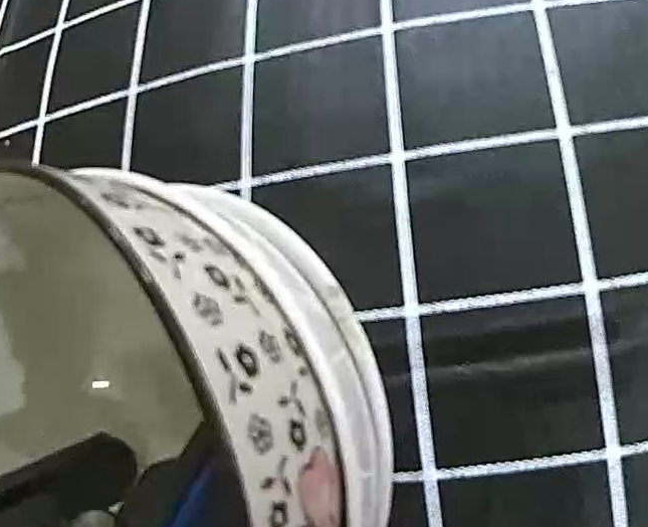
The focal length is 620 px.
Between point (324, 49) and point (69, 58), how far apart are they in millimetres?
123

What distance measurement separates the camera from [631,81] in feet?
0.541

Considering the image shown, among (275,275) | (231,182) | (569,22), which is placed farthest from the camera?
(231,182)

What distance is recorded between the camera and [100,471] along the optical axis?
0.419 feet

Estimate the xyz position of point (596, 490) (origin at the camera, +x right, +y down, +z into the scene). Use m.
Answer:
(0.071, 0.063, 0.146)

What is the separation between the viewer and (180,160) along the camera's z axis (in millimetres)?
212

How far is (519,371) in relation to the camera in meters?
0.160

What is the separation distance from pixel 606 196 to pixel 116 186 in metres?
0.132

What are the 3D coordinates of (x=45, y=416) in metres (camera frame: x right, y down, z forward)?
(-0.073, 0.039, 0.144)

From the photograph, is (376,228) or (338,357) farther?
(376,228)

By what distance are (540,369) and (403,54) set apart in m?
0.108

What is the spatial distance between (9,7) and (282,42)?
0.177 metres

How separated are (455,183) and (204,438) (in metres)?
0.110

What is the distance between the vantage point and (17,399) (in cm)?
13.8

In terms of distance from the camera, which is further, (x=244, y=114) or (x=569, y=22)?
(x=244, y=114)

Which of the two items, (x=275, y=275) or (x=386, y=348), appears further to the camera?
(x=386, y=348)

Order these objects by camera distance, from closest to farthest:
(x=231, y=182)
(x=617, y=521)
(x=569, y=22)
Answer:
(x=617, y=521)
(x=569, y=22)
(x=231, y=182)

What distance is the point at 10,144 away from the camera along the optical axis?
0.810 feet

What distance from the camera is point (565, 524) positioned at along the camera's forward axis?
147 millimetres

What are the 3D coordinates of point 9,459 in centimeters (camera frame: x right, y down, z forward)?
(-8.2, 4.8, 13.6)

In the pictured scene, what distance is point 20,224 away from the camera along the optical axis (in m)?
0.114

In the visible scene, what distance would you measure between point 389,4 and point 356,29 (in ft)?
0.048

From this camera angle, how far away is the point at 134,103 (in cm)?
22.5
